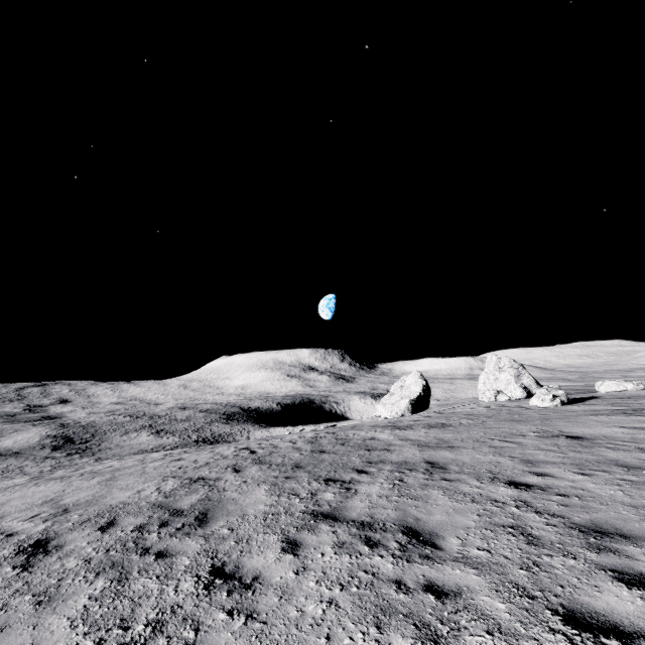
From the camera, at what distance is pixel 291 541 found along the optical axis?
5.11 meters

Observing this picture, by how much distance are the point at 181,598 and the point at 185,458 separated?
12.2 metres

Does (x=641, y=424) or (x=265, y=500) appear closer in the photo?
(x=265, y=500)

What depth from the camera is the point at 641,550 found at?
13.0 ft

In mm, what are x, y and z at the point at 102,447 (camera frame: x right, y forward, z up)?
(-44852, 65688, -25557)

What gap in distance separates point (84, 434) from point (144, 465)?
272 ft

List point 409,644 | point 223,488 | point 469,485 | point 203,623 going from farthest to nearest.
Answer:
point 223,488, point 469,485, point 203,623, point 409,644

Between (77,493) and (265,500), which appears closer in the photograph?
(265,500)

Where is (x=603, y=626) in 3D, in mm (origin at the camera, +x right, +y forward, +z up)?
(2517, 2893, -2725)

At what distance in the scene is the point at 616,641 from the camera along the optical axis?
108 inches

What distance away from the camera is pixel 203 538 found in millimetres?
5508

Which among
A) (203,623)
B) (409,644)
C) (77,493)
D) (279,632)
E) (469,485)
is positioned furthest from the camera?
(77,493)

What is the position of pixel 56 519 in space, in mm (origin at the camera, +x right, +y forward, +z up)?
(-5896, 7160, -4374)

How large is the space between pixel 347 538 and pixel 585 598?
2.94 m

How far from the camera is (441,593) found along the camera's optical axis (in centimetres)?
355

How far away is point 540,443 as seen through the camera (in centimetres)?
1026

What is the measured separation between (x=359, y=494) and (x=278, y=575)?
121 inches

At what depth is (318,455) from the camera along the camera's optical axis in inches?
467

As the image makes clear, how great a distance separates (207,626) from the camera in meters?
3.42

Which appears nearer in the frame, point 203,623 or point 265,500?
point 203,623

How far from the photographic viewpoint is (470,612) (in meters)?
3.23

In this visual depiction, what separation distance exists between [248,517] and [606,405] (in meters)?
21.9

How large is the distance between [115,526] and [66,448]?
3097 inches
